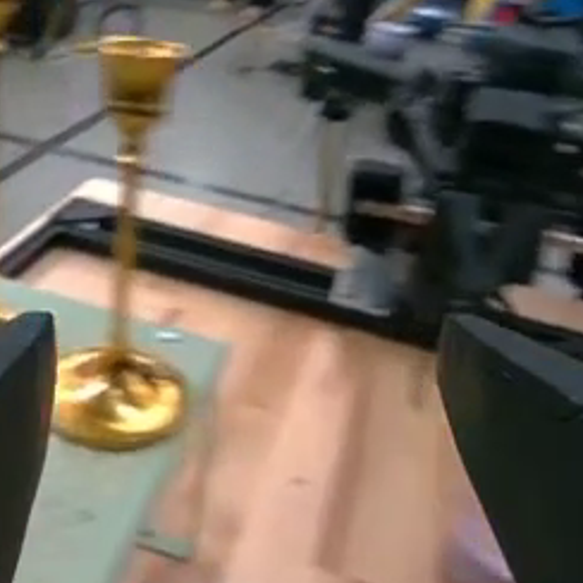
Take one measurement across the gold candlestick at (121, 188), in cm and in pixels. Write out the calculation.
Real size ~ 16.3 cm
Endpoints: (121, 37), (121, 450)
Size in pixels = 450 - 37 = 413 px
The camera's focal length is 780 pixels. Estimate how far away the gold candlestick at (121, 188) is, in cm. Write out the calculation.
Depth = focal length * real size / size in pixels = 780 * 16.3 / 413 = 30.8 cm
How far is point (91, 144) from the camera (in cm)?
339.2
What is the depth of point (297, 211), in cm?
304.8
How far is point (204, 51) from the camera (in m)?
4.979
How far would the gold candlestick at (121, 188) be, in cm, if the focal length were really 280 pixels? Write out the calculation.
Depth = focal length * real size / size in pixels = 280 * 16.3 / 413 = 11.1 cm
